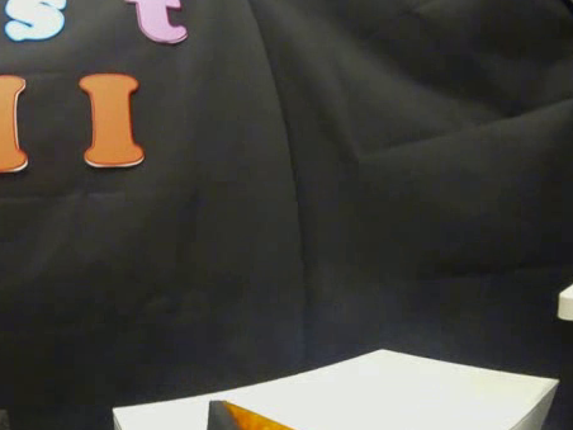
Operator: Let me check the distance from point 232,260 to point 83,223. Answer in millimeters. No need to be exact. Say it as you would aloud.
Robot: Four hundred thirteen millimetres.
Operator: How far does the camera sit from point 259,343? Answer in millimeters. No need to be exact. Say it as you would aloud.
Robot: One thousand one hundred thirty-three millimetres.
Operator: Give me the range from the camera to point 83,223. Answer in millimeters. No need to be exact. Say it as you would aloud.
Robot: Nine hundred one millimetres.
